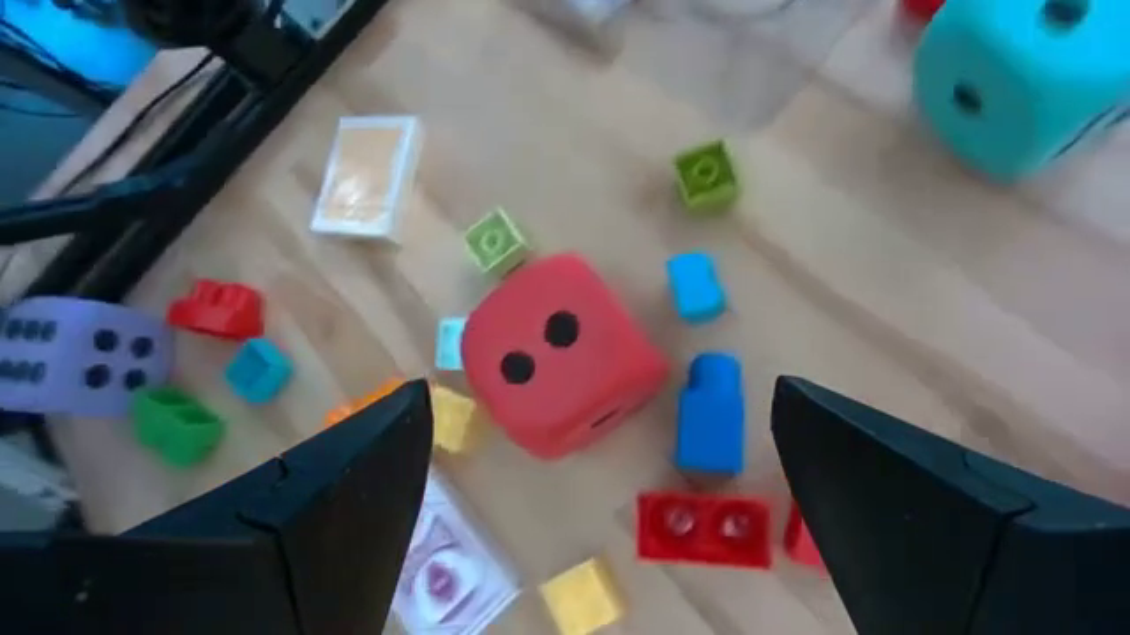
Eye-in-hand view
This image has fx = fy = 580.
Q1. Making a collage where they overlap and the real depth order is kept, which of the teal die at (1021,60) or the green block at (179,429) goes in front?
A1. The teal die.

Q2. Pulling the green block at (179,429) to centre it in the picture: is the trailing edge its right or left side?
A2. Left.

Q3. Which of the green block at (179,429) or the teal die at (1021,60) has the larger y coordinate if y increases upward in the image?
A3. The teal die.

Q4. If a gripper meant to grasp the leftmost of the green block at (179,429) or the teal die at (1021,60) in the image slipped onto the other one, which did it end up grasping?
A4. The teal die.

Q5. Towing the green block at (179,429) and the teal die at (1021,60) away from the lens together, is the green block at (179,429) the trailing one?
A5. No.

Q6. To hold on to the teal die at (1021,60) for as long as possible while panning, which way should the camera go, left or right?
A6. Right.

